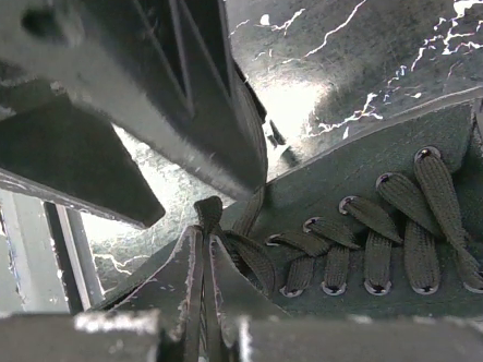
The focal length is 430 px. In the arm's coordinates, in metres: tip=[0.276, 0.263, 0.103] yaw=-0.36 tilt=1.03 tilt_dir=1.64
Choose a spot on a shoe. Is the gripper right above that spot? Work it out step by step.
Shoe: at (420, 217)
Spot straight below the gripper: (258, 235)
Gap right in the picture ≈ 0.063 m
Gap up in the picture ≈ 0.009 m
Picture right, in the arm's axes = (cos(yaw), sin(yaw)) = (cos(-0.36), sin(-0.36)) = (0.936, -0.352)
Picture up, in the arm's axes = (-sin(yaw), cos(yaw)) = (0.352, 0.936)
Move = gap right * picture right + gap up * picture up = 0.063 * (0.936, -0.352) + 0.009 * (0.352, 0.936) = (0.062, -0.014) m
New position = tip + move = (0.276, 0.263) + (0.062, -0.014) = (0.338, 0.249) m
Distance to move = sqrt(0.062^2 + (-0.014)^2) = 0.064 m
Lined up (within 0.02 m)? 0.064 >= 0.02, so no
